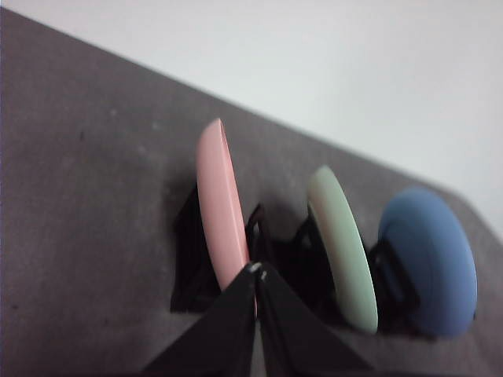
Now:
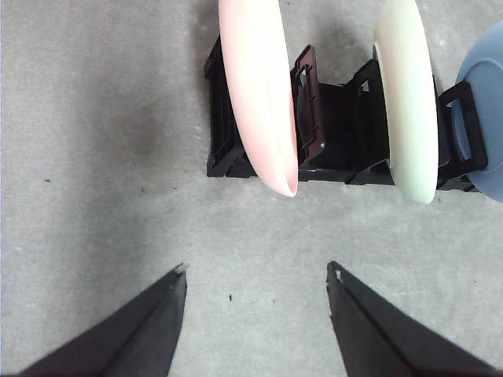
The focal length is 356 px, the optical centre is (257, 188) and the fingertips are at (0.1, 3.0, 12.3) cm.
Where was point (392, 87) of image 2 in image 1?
[326, 228]
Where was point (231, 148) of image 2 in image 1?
[197, 272]
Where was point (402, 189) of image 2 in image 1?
[351, 316]
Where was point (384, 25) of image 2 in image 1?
[314, 189]
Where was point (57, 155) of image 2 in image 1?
[30, 285]
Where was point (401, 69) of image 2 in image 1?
[329, 212]
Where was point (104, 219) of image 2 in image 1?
[64, 347]
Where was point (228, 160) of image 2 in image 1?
[192, 290]
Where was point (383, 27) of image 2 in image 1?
[313, 190]
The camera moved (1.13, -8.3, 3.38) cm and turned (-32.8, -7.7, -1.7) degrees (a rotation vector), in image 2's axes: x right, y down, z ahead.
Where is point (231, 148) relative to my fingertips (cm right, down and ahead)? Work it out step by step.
In image 1: (197, 272)
Lens distortion: small
Corrected for the turn = (197, 272) rotated by (32.8, 7.7, 1.7) degrees = (246, 61)
Shift in y = 61 - 148 = -87 px
Pixels from centre = 61 - 188 = -127 px
Depth = (focal length * move down - pixels from centre * move ahead) / shift = (356 * (-8.3) - (-127) * 3.38) / (-87) = (-2954.8 - (-429.26)) / (-87) = -2525.54 / (-87) = 29.0 cm
Right of the camera = (x - centre x) * depth / focal length = (231 - 257) * 29.0 / 356 = -2.1 cm
Down from the camera = (y - centre y) * depth / focal length = (148 - 188) * 29.0 / 356 = -3.3 cm
Offset = (right, down, depth) - fingertips = (-2.1, -3.3, 29.0) - (0.1, 3.0, 12.3) = (-2.2, -6.3, 16.7) cm
Between the fingers? no
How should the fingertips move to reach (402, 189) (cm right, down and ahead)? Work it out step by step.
In image 1: (351, 316)
Lens distortion: small
Corrected for the turn = (351, 316) rotated by (32.8, 7.7, 1.7) degrees = (400, 110)
Shift in y = 110 - 189 = -79 px
Pixels from centre = 110 - 188 = -78 px
Depth = (focal length * move down - pixels from centre * move ahead) / shift = (356 * (-8.3) - (-78) * 3.38) / (-79) = (-2954.8 - (-263.64)) / (-79) = -2691.16 / (-79) = 34.1 cm
Right of the camera = (x - centre x) * depth / focal length = (402 - 257) * 34.1 / 356 = 13.9 cm
Down from the camera = (y - centre y) * depth / focal length = (189 - 188) * 34.1 / 356 = 0.1 cm
Offset = (right, down, depth) - fingertips = (13.9, 0.1, 34.1) - (0.1, 3.0, 12.3) = (13.8, -2.9, 21.8) cm
Between the fingers? no
